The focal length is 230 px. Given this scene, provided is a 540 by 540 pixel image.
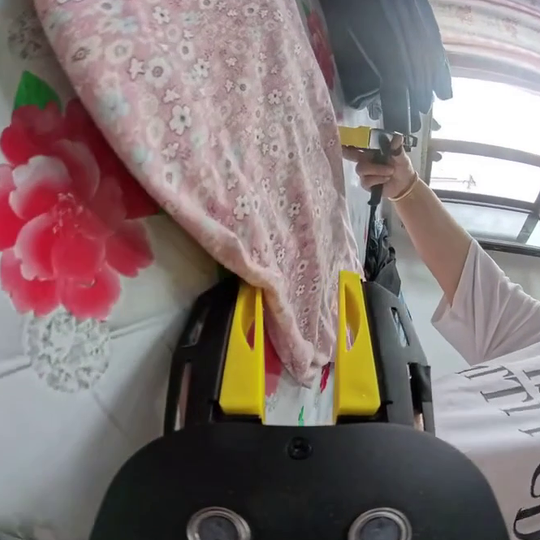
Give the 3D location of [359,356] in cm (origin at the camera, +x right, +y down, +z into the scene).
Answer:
(3.0, 3.0, 7.2)

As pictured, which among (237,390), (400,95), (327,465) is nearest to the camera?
(327,465)

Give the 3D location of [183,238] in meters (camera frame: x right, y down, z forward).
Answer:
(-0.039, -0.014, 0.099)

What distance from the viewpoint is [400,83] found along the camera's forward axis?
239mm

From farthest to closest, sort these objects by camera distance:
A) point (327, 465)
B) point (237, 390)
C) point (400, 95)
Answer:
point (400, 95) → point (237, 390) → point (327, 465)

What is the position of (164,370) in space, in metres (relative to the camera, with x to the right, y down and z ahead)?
(-0.048, 0.043, 0.091)

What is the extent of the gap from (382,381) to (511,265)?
2.479 meters

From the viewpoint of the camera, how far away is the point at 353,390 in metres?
0.063

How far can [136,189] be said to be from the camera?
0.076 m

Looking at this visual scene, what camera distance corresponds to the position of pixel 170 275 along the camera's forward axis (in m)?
0.094

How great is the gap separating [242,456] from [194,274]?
0.263 feet

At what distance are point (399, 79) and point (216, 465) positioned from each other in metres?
0.434

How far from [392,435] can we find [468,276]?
1.221ft

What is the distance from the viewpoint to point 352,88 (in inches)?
11.76

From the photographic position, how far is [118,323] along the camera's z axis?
2.88 inches

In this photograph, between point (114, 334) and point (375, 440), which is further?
point (114, 334)

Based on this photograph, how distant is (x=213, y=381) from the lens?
69mm

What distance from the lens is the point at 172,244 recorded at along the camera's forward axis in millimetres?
94

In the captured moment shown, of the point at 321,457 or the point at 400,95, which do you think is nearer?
the point at 321,457

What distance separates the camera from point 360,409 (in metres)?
0.058

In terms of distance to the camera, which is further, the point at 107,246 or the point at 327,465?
the point at 107,246
